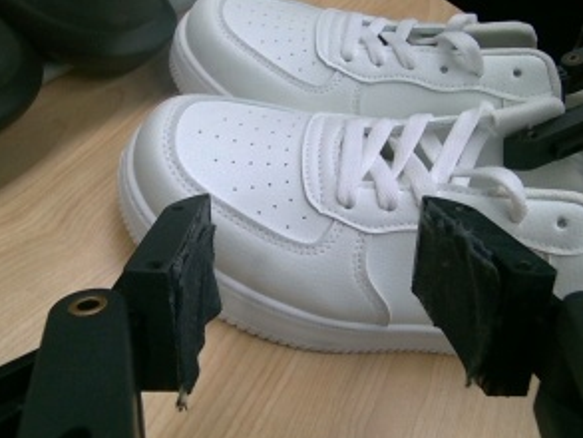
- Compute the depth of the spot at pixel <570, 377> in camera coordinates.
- 6.6 centimetres
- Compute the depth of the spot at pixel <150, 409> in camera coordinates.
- 16.8 centimetres
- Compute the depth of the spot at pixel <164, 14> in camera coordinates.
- 24.5 centimetres
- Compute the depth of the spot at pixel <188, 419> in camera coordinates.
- 17.1 centimetres
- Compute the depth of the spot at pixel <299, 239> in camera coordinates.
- 17.2 centimetres
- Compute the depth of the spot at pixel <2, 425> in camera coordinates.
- 6.0 centimetres
